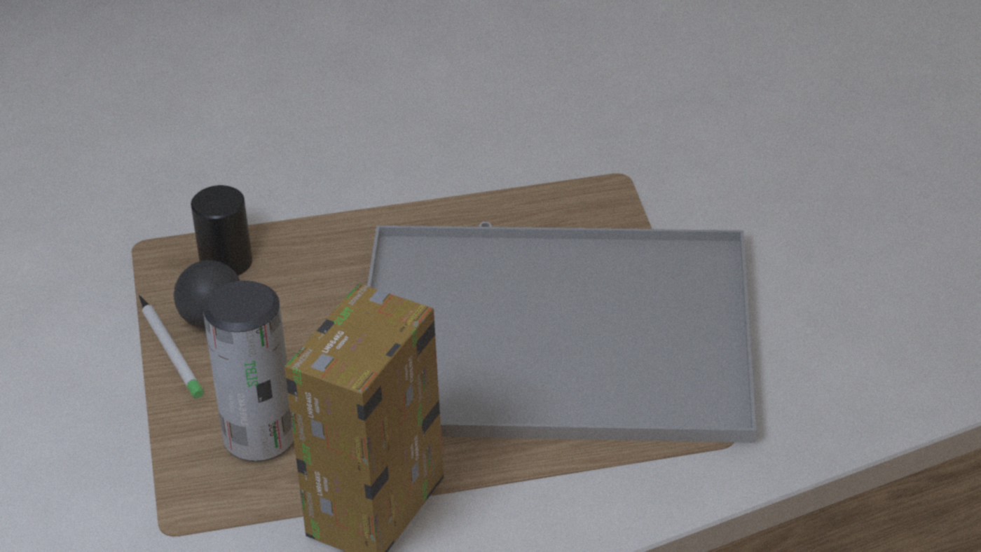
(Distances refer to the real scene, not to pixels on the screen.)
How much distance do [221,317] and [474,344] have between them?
242 mm

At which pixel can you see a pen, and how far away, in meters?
[172,349], 1.573 meters

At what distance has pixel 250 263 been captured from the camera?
5.436 feet

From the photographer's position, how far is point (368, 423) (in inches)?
52.29

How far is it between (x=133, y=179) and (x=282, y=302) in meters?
0.22

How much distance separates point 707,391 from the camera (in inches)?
60.25

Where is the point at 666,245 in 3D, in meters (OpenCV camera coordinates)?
(0.142, -0.025, 1.661)

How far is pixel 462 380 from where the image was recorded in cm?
154.6

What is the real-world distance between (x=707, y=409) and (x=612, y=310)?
130 mm

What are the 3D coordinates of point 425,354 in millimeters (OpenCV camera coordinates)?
(-43, 53, 1379)

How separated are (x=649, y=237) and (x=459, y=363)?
0.21 metres

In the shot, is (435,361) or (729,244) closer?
(435,361)

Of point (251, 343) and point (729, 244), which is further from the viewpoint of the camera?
point (729, 244)

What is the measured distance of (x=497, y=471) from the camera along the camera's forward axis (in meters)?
1.48

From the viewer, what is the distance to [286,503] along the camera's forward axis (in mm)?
1459

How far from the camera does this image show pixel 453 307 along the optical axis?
1611 mm

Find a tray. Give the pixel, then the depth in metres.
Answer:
[581,329], 1.587 metres

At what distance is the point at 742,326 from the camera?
62.39 inches

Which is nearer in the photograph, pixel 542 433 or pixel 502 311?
pixel 542 433
